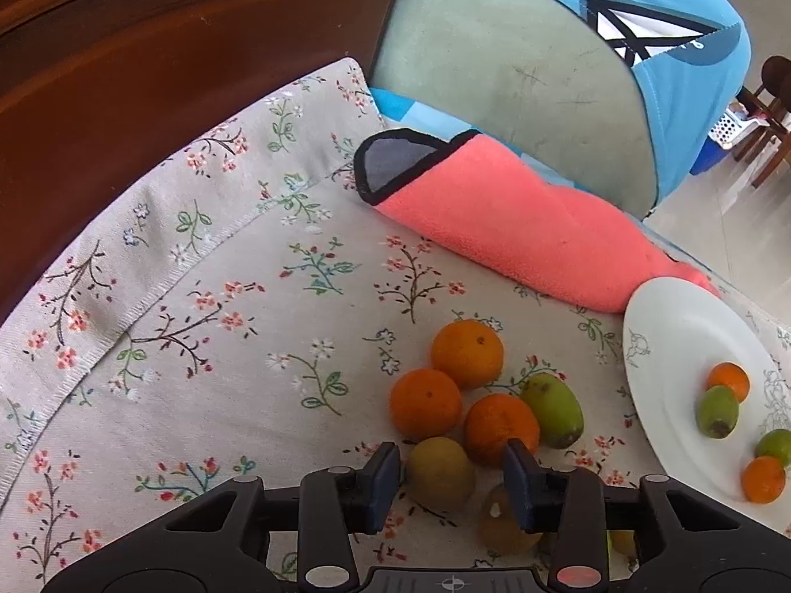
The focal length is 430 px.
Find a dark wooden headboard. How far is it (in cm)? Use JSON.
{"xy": [138, 66], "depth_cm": 12.6}
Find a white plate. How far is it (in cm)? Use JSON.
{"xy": [667, 331], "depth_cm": 27.4}
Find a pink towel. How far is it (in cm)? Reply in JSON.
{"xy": [512, 221], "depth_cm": 25.2}
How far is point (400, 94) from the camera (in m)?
0.380
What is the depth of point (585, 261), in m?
0.263
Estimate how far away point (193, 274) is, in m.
0.191
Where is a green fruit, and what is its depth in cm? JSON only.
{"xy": [552, 409], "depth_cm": 18.8}
